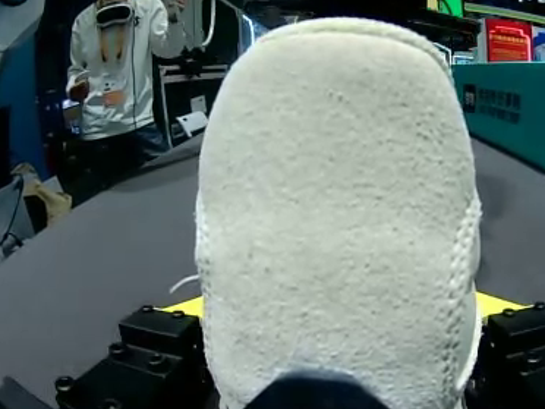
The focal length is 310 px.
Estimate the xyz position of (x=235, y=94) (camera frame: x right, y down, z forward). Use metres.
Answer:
(-0.009, -0.023, 0.063)

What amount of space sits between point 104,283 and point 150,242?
0.06 metres

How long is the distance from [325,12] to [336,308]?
0.496 ft

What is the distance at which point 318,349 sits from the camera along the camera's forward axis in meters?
0.05

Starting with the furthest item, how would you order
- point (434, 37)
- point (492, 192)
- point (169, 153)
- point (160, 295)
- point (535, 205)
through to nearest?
1. point (169, 153)
2. point (492, 192)
3. point (535, 205)
4. point (160, 295)
5. point (434, 37)

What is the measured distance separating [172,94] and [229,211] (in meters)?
2.20

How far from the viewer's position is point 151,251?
24.4 cm

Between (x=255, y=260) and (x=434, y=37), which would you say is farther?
(x=434, y=37)

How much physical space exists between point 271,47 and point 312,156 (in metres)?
0.03

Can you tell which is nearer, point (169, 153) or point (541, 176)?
point (541, 176)

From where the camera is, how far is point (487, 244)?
0.18m

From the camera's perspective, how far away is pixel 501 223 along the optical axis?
0.20m

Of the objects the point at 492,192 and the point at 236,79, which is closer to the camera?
the point at 236,79

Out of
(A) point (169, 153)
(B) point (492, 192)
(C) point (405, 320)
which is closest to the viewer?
(C) point (405, 320)

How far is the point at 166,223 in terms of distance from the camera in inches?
11.50

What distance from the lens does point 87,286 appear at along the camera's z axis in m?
0.20

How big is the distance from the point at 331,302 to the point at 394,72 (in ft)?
0.15

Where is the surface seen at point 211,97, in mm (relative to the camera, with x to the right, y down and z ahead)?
(-535, -870, 2463)

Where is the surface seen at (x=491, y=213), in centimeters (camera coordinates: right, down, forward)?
(18.3, 1.1, 21.6)

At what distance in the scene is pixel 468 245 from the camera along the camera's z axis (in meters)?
0.05

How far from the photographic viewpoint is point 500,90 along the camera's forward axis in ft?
1.17

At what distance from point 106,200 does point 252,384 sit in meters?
0.40

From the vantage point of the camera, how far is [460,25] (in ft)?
0.43
